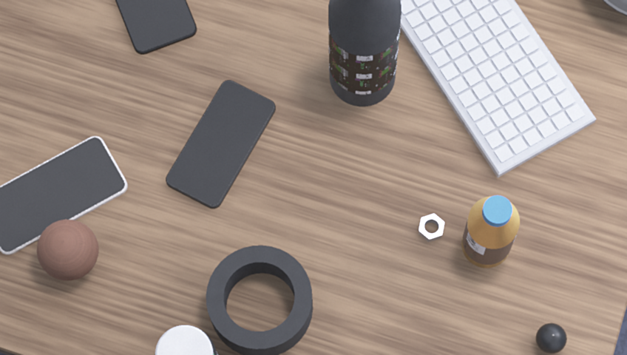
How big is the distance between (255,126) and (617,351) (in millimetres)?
843

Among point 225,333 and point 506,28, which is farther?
point 506,28

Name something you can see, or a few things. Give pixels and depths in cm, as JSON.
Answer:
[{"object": "ball", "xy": [67, 250], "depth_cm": 164.2}, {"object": "phone", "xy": [220, 144], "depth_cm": 173.7}]

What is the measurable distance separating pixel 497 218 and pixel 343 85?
0.831 ft

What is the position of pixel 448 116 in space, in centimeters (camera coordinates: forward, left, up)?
(175.2, -15.3, 6.9)

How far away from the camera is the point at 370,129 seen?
68.85 inches

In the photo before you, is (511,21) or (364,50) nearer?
(364,50)

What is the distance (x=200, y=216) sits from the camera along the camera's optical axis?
5.642ft

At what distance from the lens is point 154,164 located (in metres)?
1.739

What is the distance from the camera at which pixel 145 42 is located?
1777 millimetres

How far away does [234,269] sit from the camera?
5.414ft

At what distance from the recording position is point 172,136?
5.740 ft

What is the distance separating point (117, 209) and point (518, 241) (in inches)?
17.62

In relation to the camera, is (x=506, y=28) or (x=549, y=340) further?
(x=506, y=28)

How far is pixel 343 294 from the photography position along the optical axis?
1689 millimetres

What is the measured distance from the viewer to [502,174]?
1723 mm

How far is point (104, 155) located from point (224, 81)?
16.0 centimetres

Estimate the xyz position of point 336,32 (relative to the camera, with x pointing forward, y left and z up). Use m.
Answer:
(1.592, -0.024, 0.149)
